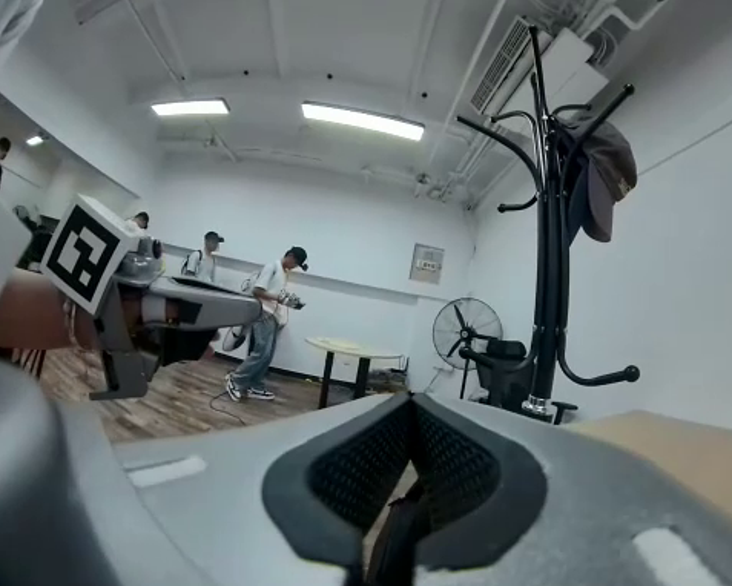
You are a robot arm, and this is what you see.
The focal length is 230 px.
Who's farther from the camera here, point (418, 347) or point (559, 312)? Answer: point (418, 347)
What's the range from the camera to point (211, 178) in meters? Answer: 3.21 m
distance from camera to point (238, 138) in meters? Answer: 2.89 m
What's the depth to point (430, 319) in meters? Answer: 3.10 m
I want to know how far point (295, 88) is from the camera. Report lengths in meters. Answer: 2.09 m
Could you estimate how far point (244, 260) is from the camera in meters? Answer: 3.16 m
